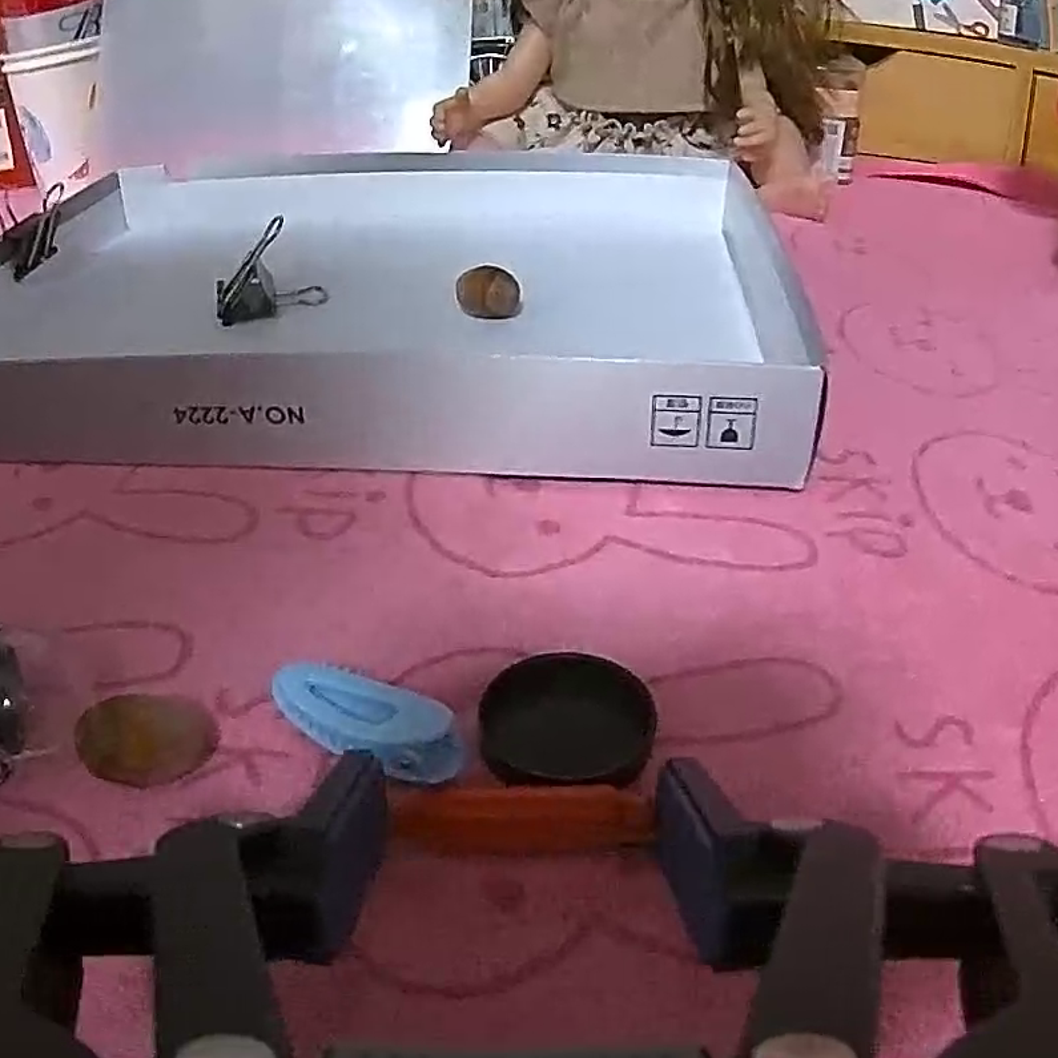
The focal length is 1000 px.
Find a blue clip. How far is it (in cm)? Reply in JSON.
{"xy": [363, 708], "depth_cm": 17.9}
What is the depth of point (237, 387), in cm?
24.9
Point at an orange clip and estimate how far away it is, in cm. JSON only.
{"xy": [522, 820], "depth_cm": 16.3}
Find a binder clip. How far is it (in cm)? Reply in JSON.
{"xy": [252, 289], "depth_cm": 33.9}
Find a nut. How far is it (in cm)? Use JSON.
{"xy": [490, 289], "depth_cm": 33.2}
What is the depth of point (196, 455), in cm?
26.2
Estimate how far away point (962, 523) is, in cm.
24.4
